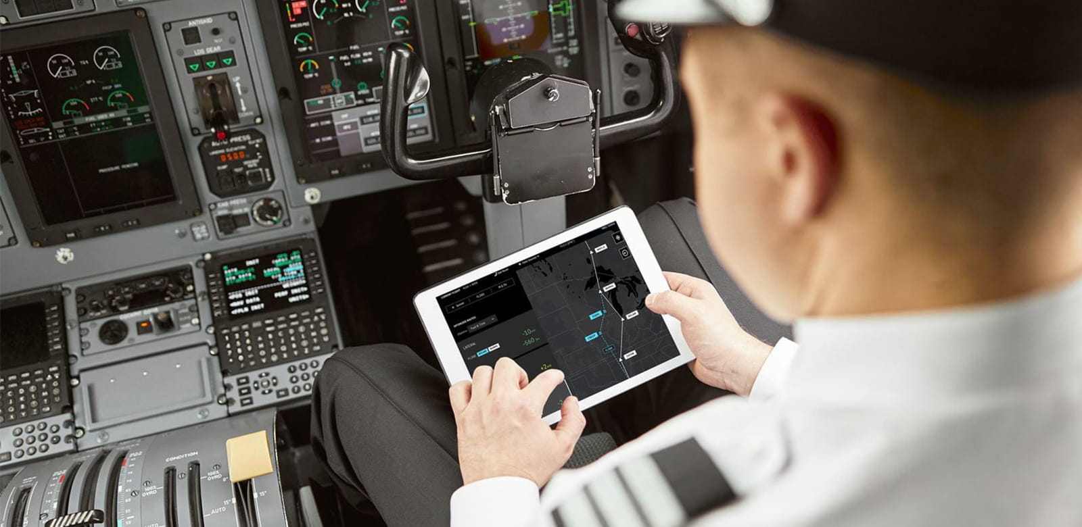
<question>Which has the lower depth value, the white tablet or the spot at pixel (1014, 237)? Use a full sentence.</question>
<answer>Between the white tablet and the spot at pixel (1014, 237), the one closer to the camera is the spot at pixel (1014, 237).</answer>
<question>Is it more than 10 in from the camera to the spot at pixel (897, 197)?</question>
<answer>Yes.</answer>
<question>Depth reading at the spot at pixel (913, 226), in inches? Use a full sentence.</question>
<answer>The z-distance from the camera to the spot at pixel (913, 226) is 24.1 in.</answer>
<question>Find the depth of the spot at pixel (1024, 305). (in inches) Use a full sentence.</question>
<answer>The camera's distance to the spot at pixel (1024, 305) comes out to 24.5 in.</answer>
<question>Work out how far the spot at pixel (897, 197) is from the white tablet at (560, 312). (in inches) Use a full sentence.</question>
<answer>The distance of the spot at pixel (897, 197) from the white tablet at (560, 312) is about 23.0 in.</answer>
